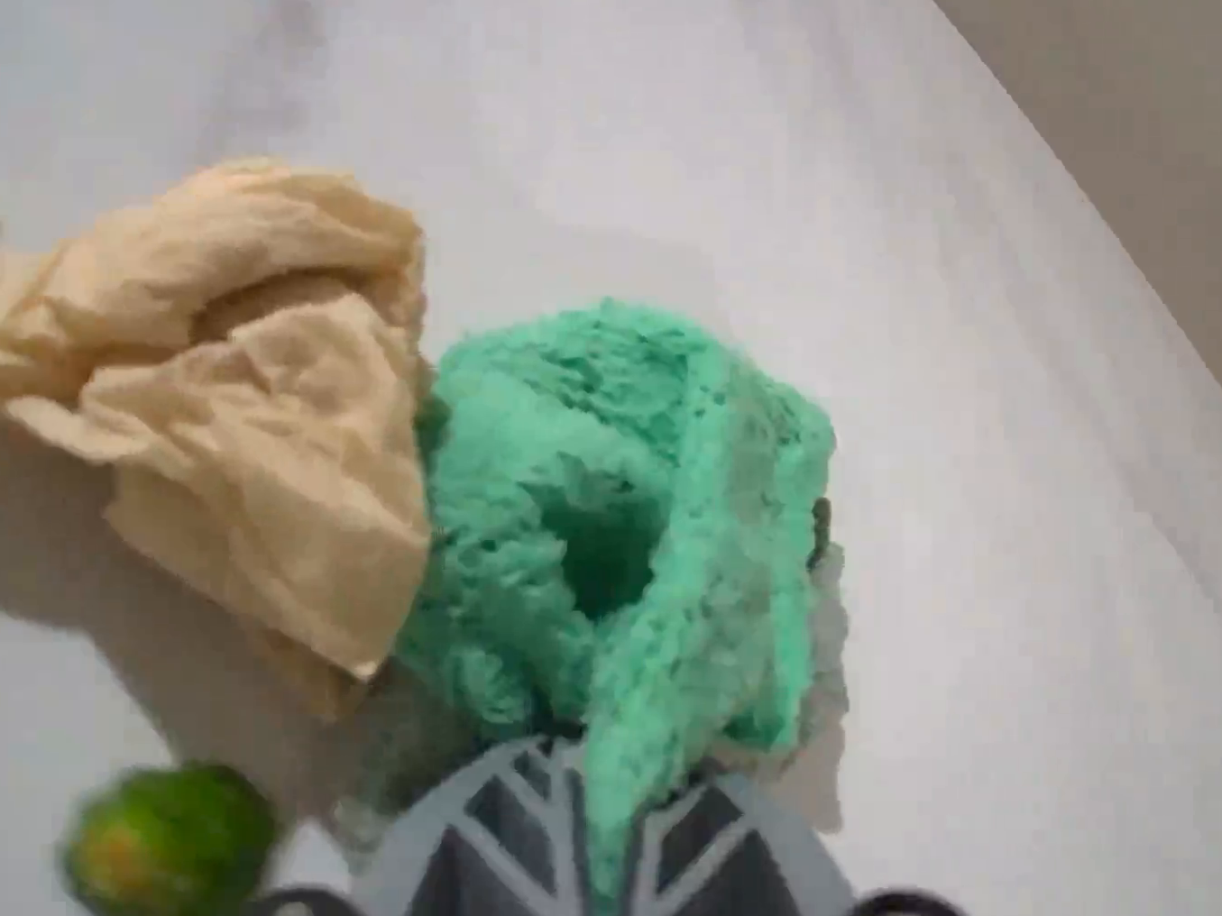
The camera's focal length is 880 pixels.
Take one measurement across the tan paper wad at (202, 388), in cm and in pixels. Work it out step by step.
Real span ≈ 4.7 cm
Endpoints: (110, 523), (349, 176)
Span in pixels = √((349 - 110)² + (523 - 176)²) = 421 px
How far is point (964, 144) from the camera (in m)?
0.429
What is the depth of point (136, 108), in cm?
13.2
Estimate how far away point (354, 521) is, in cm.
8.6
